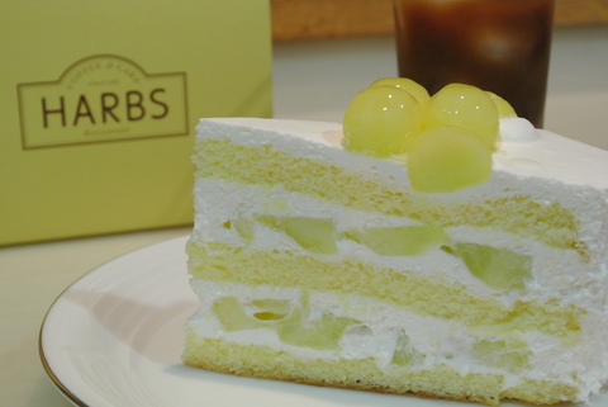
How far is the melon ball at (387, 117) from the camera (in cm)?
36.1
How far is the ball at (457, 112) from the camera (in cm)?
37.1
